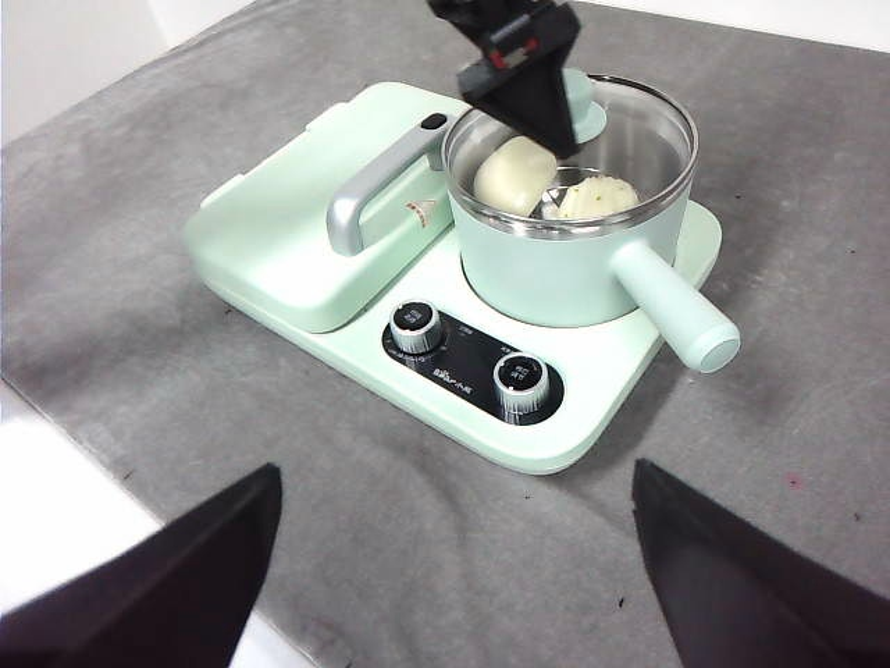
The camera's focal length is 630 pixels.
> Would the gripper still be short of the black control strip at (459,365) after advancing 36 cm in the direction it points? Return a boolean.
False
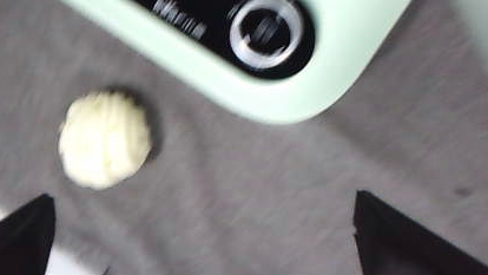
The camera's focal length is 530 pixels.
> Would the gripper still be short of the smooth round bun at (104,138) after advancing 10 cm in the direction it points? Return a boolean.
True
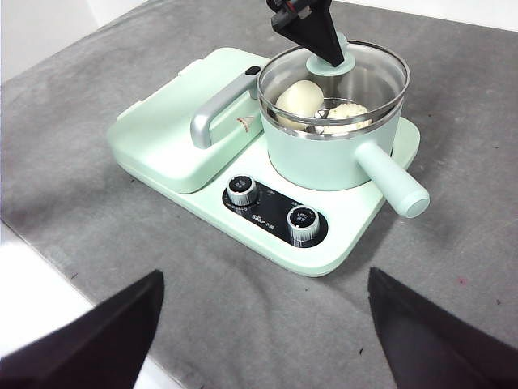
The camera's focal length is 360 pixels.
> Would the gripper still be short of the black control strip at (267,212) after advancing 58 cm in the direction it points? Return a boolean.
False
